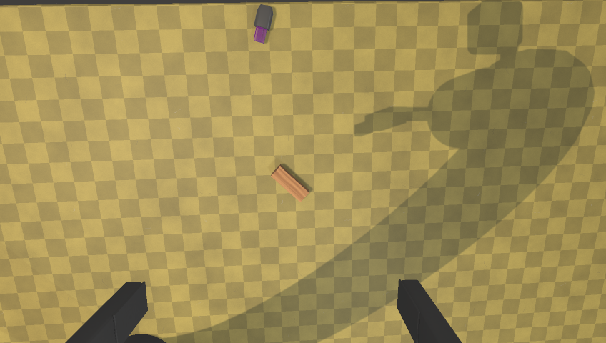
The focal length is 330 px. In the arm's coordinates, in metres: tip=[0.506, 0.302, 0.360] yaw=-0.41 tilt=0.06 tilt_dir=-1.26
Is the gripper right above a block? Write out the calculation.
Block: at (289, 183)
Going straight down, the gripper lands at: (281, 156)
Error right in the picture ≈ 0.010 m
Error up in the picture ≈ -0.031 m
Picture right, in the arm's axes = (cos(yaw), sin(yaw)) = (cos(-0.41), sin(-0.41)) = (0.917, -0.399)
Picture up, in the arm's axes = (-sin(yaw), cos(yaw)) = (0.399, 0.917)
Move = error right × picture right + error up × picture up = 0.010 × (0.917, -0.399) + (-0.031) × (0.399, 0.917) = (-0.003, -0.032) m
Goal = tip + move = (0.506, 0.302) + (-0.003, -0.032) = (0.503, 0.270) m
Length of the move = √((-0.003)² + (-0.032)²) = 0.032 m
Lined up (within 0.02 m)? 0.032 ≥ 0.02, so no
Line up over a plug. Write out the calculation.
Plug: at (262, 22)
Going straight down, the gripper lands at: (281, 156)
Error right in the picture ≈ -0.018 m
Error up in the picture ≈ 0.152 m
Picture right, in the arm's axes = (cos(yaw), sin(yaw)) = (cos(-0.41), sin(-0.41)) = (0.917, -0.399)
Picture up, in the arm's axes = (-sin(yaw), cos(yaw)) = (0.399, 0.917)
Move = error right × picture right + error up × picture up = -0.018 × (0.917, -0.399) + 0.152 × (0.399, 0.917) = (0.044, 0.147) m
Goal = tip + move = (0.506, 0.302) + (0.044, 0.147) = (0.550, 0.449) m
Length of the move = √(0.044² + 0.147²) = 0.153 m
Lined up already (within 0.02 m)? 0.153 ≥ 0.02, so no
